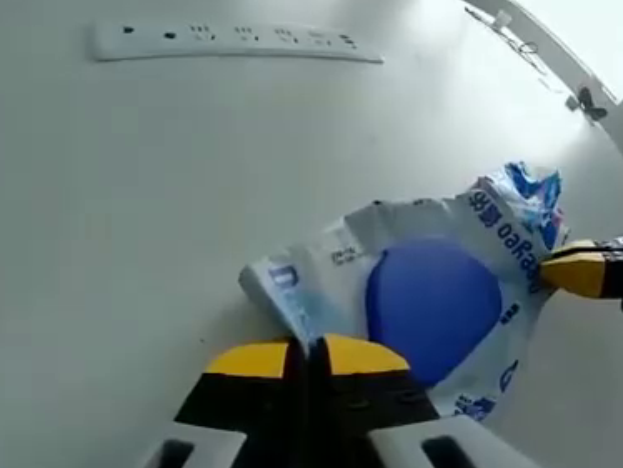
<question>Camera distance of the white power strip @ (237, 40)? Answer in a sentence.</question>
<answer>The white power strip @ (237, 40) is at a depth of 25.6 centimeters.</answer>
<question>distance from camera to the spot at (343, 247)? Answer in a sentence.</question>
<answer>The spot at (343, 247) lies at roughly 16.1 centimeters from the camera.</answer>
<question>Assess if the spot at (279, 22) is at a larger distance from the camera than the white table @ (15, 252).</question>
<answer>Yes.</answer>
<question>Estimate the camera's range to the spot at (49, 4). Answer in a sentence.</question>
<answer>The camera sees the spot at (49, 4) at a depth of 18.9 centimeters.</answer>
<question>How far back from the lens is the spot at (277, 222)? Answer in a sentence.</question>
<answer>The spot at (277, 222) has a depth from the camera of 18.0 centimeters.</answer>
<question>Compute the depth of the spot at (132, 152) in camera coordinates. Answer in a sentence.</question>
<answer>Seen from the camera, the spot at (132, 152) lies at a depth of 16.3 centimeters.</answer>
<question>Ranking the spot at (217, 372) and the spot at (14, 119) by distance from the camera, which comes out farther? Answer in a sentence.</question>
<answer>Depth comparison of the spot at (217, 372) and the spot at (14, 119): the farther is the spot at (14, 119).</answer>
